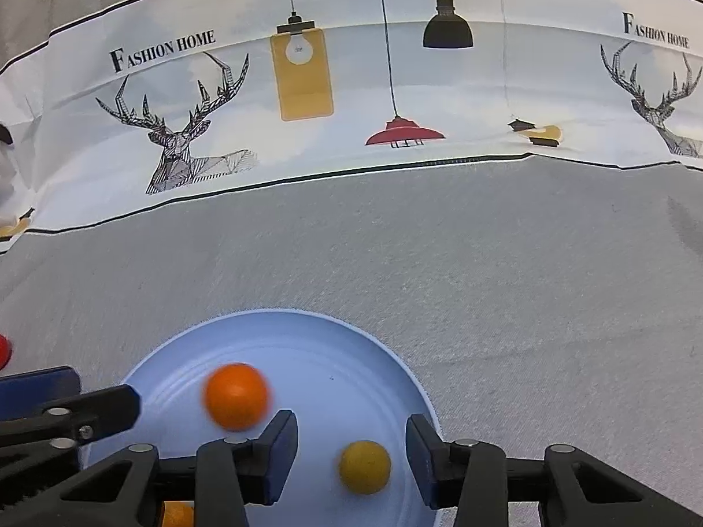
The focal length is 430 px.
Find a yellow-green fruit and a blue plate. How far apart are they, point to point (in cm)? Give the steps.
Yellow-green fruit: pixel (363, 467), depth ≈ 20.2 cm
Blue plate: pixel (344, 386), depth ≈ 25.1 cm
Gap in the image plane ≈ 3.4 cm
Depth gap = 25.1 - 20.2 = 4.9 cm
Distance = √(gap in the image plane² + depth gap²) = √(3.4² + 4.9²) = 6.0 cm
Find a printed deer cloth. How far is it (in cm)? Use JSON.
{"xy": [277, 73], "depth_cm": 43.0}
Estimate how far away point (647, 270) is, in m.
0.288
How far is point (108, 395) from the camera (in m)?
0.151
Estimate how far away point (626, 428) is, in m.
0.219
